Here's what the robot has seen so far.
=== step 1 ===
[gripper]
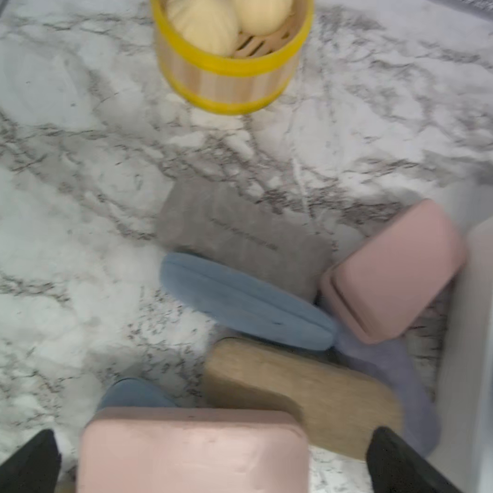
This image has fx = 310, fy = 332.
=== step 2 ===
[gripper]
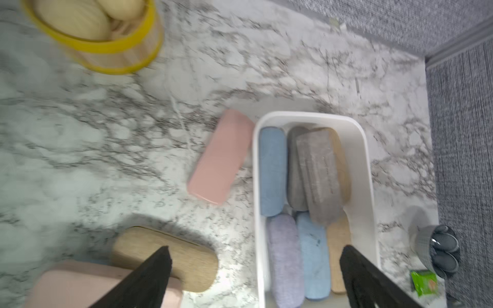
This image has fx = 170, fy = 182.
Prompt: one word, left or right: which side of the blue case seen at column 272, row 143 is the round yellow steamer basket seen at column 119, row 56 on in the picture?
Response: left

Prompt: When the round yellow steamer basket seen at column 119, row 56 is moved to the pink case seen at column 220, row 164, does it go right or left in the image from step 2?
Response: right

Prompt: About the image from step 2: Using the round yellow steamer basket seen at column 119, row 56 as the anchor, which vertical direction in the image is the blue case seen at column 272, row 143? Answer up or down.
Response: down

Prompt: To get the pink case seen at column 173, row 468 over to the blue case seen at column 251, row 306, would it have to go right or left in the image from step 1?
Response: right

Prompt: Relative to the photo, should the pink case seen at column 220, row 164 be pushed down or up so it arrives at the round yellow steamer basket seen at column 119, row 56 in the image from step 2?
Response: up

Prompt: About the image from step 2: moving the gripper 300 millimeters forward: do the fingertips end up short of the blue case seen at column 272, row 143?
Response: No.

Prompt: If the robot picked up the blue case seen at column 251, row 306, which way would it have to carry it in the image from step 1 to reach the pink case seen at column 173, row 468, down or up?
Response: down

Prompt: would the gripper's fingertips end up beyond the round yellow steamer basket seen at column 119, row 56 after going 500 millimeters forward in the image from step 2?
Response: Yes.

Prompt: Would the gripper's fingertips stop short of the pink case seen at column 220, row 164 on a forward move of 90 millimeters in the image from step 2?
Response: Yes.

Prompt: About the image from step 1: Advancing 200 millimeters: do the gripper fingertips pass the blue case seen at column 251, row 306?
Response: Yes.

